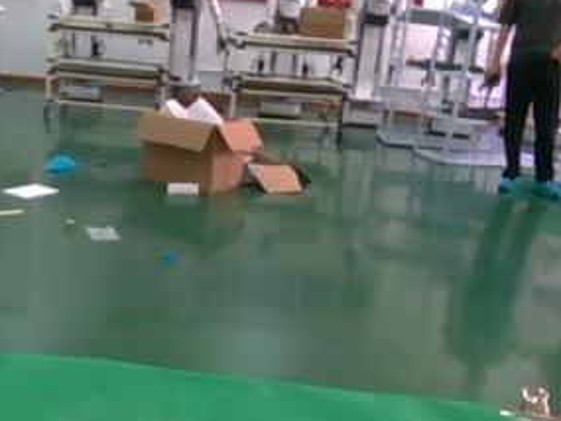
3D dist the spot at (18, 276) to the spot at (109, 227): 2.5 ft
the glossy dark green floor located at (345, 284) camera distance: 10.5 ft
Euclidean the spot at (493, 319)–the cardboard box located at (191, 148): 6.5 ft
